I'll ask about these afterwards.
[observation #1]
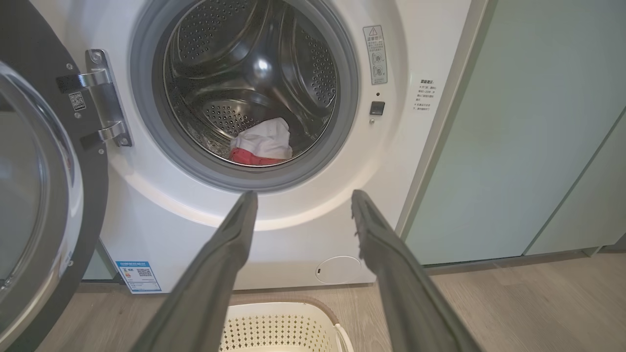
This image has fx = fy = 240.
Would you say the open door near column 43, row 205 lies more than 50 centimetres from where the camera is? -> nope
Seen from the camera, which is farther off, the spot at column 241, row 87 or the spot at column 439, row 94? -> the spot at column 241, row 87
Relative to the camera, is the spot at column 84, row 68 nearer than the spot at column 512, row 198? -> yep
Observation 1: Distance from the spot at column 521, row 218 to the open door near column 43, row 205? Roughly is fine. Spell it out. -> eighty-nine centimetres
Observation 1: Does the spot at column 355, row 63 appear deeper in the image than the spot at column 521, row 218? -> nope
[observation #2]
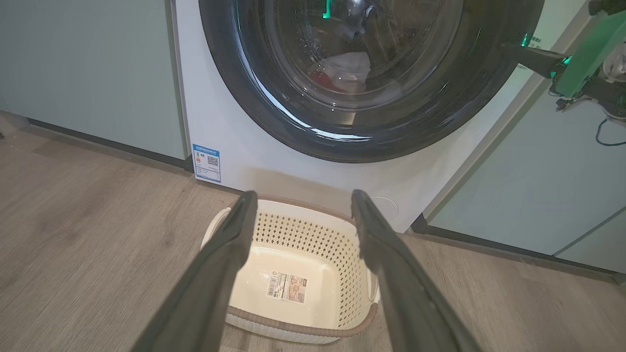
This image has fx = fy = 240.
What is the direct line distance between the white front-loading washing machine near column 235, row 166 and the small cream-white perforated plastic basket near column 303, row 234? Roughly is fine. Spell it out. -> twenty-four centimetres
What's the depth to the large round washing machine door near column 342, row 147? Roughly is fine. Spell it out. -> forty-seven centimetres
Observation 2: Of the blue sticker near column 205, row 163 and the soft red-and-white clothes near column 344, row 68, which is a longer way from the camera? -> the blue sticker
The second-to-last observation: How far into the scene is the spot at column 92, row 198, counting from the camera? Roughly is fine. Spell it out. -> thirty-two centimetres
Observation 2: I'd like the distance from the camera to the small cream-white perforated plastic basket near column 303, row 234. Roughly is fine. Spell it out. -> fifty-five centimetres
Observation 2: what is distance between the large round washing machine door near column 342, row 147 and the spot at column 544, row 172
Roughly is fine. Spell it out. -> forty-four centimetres
